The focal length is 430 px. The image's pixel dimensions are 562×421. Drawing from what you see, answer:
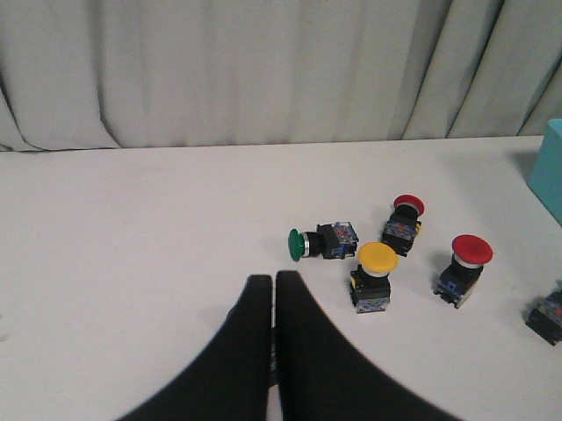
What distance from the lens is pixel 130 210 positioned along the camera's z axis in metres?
0.568

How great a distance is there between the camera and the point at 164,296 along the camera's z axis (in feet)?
1.535

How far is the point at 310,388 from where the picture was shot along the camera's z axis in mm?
66

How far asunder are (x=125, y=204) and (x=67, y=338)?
19.4cm

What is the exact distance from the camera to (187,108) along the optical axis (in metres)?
0.631

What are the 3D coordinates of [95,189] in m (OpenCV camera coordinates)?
(-0.257, -0.003, 0.597)

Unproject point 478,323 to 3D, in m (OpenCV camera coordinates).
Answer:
(0.205, 0.138, 0.454)

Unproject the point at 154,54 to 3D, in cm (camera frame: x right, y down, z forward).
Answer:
(-16.6, -17.9, 56.7)

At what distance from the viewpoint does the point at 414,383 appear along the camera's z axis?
404 mm

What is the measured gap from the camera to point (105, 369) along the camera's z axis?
16.03 inches

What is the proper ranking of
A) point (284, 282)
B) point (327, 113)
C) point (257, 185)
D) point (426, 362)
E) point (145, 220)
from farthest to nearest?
point (327, 113), point (257, 185), point (145, 220), point (426, 362), point (284, 282)

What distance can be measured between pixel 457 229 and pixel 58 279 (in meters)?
0.484

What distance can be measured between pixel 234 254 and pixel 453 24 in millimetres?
413

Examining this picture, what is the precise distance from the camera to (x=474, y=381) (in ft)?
1.332

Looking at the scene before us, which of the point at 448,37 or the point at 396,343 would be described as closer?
the point at 396,343

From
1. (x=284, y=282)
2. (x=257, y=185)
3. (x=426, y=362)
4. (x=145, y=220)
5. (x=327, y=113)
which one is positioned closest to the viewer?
(x=284, y=282)

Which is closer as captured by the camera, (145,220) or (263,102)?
(145,220)

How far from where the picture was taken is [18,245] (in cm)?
51.6

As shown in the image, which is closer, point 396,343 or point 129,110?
point 396,343

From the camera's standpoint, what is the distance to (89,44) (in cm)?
54.1

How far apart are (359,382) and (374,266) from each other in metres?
0.356

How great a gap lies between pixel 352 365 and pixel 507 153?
0.717m

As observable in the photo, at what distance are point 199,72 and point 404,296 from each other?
1.282ft
